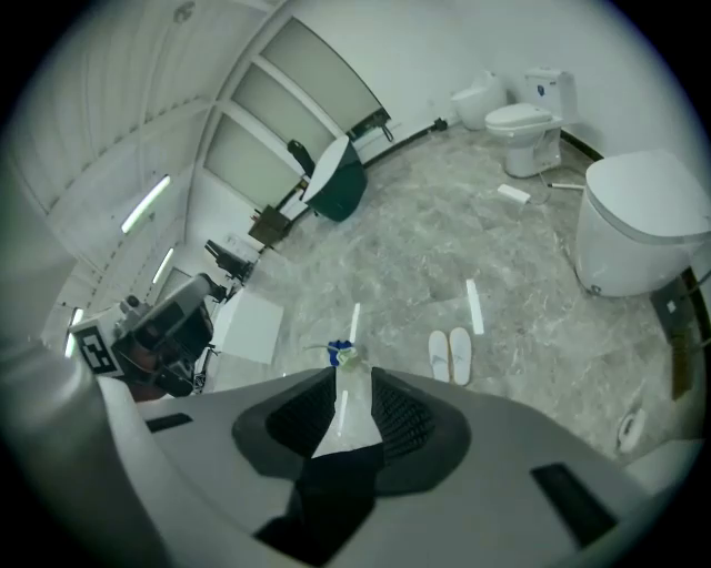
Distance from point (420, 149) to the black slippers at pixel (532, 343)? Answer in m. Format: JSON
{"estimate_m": null}
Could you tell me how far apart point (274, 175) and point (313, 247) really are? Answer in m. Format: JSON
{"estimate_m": 2.12}
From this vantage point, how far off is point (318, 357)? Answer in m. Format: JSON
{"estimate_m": 1.27}
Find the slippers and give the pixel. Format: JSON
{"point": [461, 355]}
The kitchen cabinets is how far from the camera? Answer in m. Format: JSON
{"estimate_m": null}
